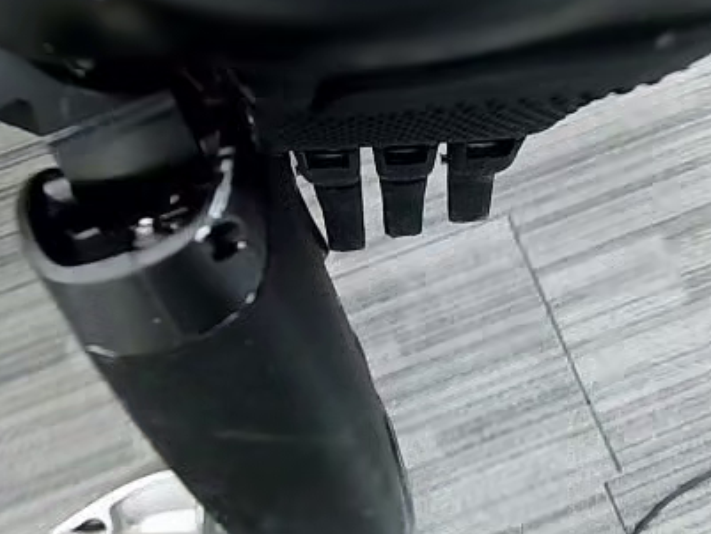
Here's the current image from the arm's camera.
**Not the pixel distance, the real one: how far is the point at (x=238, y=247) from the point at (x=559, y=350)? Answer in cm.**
60.4 centimeters.

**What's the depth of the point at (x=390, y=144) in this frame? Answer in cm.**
7.6 centimeters.

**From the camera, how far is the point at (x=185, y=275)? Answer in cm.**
6.5 centimeters.

